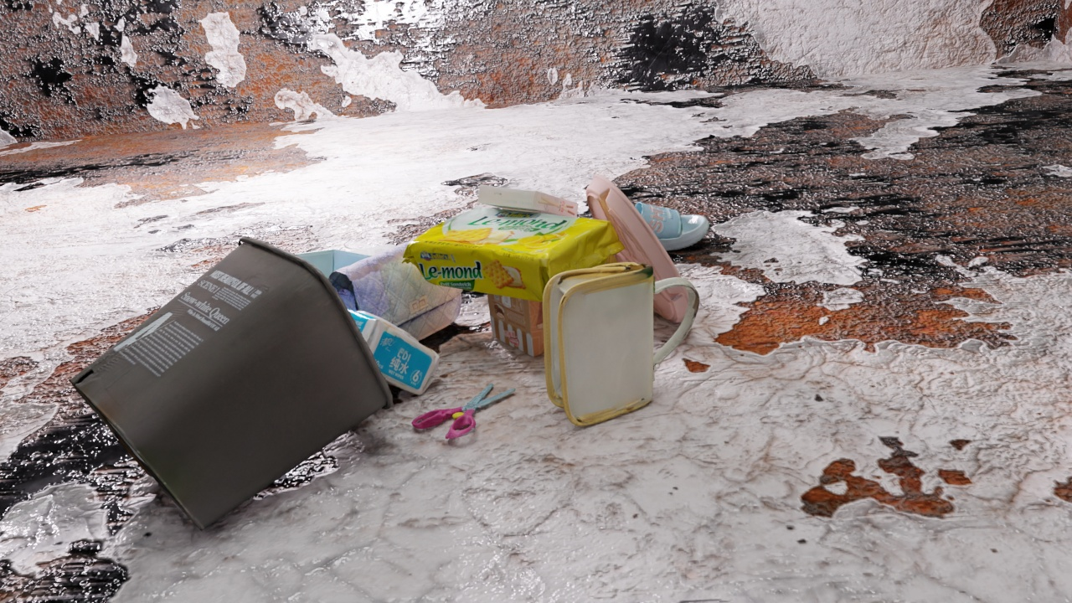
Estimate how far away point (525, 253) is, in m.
0.934
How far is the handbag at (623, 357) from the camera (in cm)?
84.1
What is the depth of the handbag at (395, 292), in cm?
103.9
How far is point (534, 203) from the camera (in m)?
1.054
